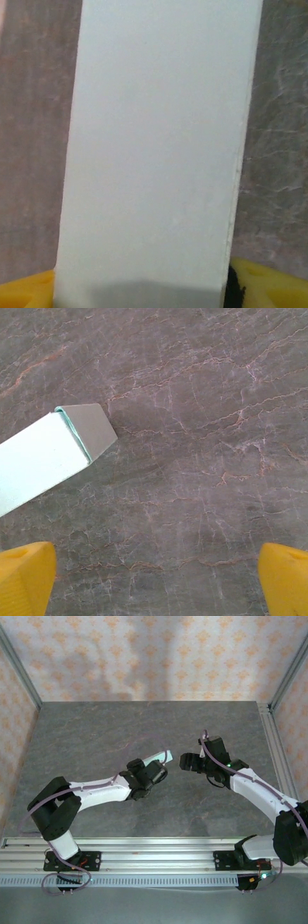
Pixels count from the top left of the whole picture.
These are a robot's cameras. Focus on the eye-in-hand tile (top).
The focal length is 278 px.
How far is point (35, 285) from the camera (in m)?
0.07
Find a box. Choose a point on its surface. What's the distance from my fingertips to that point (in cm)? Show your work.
Where the fingertips would meet: at (147, 272), depth ≈ 9.4 cm
Box: at (154, 162), depth ≈ 6.4 cm
Forward = object depth - fingertip depth = 6.4 - 9.4 = -3.0 cm
Right of the fingertips ≈ 0.1 cm
Down from the fingertips ≈ -3.6 cm
Total distance = √(forward² + right² + down²) = √((-3.0)² + 0.1² + (-3.6)²) = 4.7 cm
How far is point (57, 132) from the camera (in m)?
0.31
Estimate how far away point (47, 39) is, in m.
0.32
